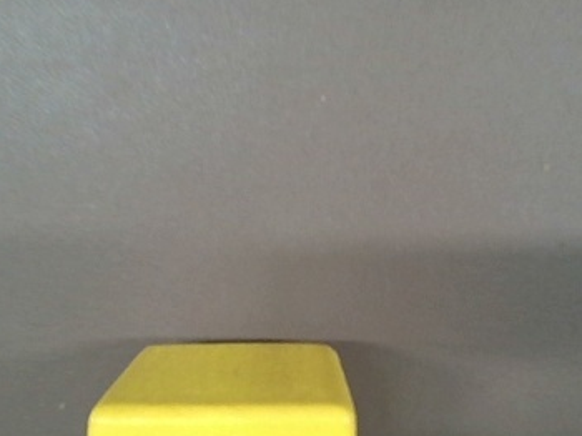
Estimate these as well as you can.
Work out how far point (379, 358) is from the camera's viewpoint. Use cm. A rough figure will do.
Around 18 centimeters
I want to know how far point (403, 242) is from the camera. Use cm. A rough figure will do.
Around 17 centimeters
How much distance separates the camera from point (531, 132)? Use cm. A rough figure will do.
Around 17 centimeters
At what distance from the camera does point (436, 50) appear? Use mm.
Around 170 millimeters
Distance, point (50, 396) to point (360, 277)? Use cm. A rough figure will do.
Around 10 centimeters
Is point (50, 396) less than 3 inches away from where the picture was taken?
Nope
